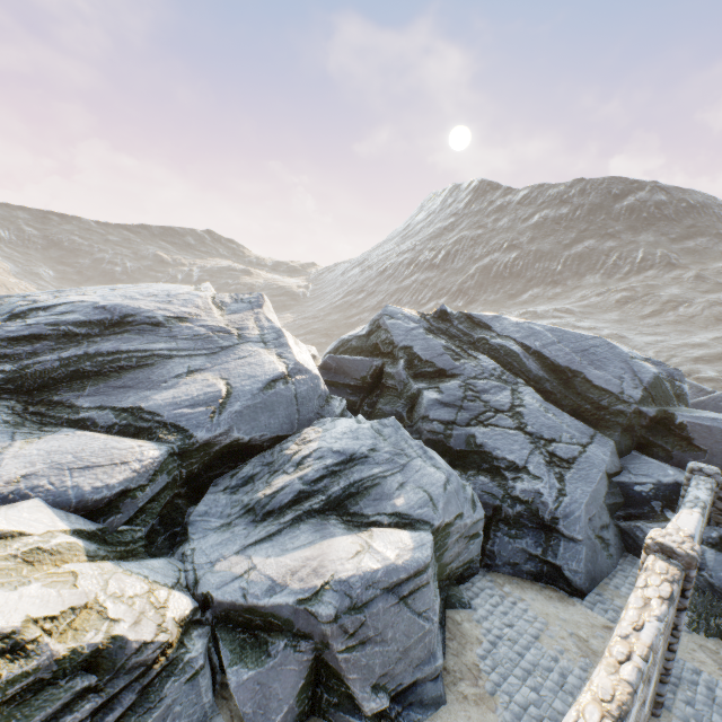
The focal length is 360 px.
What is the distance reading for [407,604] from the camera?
260 inches

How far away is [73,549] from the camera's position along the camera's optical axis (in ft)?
20.0

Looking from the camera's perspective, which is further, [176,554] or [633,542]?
[633,542]

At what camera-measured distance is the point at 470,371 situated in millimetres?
14297

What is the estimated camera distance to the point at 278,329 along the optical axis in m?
14.5

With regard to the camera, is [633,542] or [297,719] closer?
[297,719]

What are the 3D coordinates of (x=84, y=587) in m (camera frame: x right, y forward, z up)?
(-4.19, 5.46, -3.42)

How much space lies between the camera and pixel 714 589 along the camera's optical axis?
9.62 m

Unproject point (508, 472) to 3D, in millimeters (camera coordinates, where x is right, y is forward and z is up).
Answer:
(4467, 10953, -3372)

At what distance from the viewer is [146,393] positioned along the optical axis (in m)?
10.4

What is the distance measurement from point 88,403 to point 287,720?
29.0 ft

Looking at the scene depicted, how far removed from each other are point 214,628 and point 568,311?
6121 cm

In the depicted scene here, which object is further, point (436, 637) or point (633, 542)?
point (633, 542)

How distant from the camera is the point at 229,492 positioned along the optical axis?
9.36 meters

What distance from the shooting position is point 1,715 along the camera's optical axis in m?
4.16

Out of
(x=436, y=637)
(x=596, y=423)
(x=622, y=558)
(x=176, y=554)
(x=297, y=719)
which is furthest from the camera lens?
(x=596, y=423)

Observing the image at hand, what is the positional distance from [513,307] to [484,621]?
68.7 metres

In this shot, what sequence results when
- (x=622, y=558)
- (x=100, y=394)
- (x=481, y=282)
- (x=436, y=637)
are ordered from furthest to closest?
(x=481, y=282), (x=622, y=558), (x=100, y=394), (x=436, y=637)

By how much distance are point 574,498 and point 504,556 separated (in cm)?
253

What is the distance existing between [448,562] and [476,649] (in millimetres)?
1677

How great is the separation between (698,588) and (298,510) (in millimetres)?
11176

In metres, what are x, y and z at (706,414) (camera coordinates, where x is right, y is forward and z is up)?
(12.59, 13.15, -1.95)

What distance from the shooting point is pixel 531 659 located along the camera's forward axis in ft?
24.8
